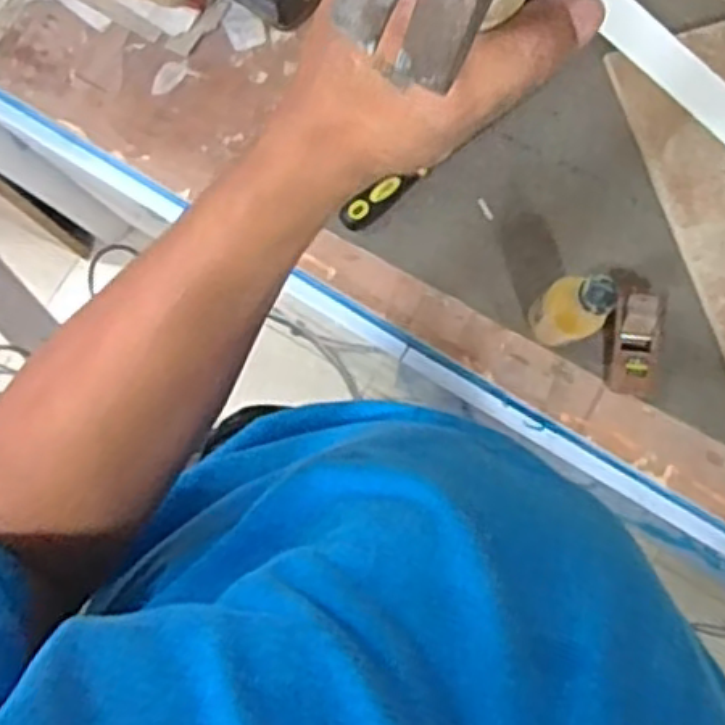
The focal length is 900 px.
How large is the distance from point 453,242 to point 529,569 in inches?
25.12

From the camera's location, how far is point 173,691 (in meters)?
0.27

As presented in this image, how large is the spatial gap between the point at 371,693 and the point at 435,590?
0.07m

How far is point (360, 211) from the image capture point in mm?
942

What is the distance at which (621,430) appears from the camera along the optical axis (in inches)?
37.32

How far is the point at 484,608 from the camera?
33.4cm

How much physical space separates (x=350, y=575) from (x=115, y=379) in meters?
0.12

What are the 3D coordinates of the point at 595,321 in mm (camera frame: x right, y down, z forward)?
(210, -42, 809)

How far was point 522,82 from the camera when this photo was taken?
27.9 cm

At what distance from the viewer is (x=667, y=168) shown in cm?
93.3

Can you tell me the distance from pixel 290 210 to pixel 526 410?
2.190 feet

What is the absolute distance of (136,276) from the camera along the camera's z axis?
372mm

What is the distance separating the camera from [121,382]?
0.37 meters

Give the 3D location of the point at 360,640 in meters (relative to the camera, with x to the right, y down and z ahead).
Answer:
(0.001, 0.081, 0.304)

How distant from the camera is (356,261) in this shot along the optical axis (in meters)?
0.96

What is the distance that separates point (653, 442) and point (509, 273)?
22.4 cm

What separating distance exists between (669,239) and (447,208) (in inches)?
9.39

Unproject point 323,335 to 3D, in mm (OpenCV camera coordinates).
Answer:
(-70, -66, 1769)
